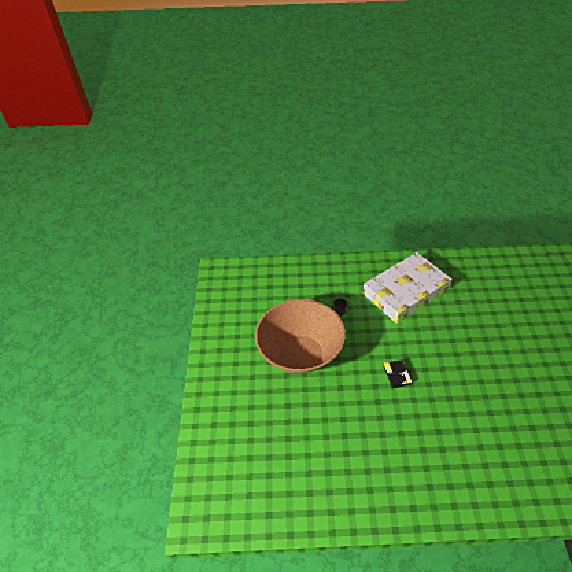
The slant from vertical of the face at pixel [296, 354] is 90°.
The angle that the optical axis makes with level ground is 47°.
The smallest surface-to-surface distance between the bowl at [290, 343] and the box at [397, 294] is 14.1 centimetres.
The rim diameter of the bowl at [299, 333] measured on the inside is 18.3 centimetres.
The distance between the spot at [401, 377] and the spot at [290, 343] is 26.0 centimetres.
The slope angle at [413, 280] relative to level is 0°.
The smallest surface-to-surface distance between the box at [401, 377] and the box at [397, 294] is 11.2 centimetres.
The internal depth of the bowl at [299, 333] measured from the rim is 7.3 centimetres.
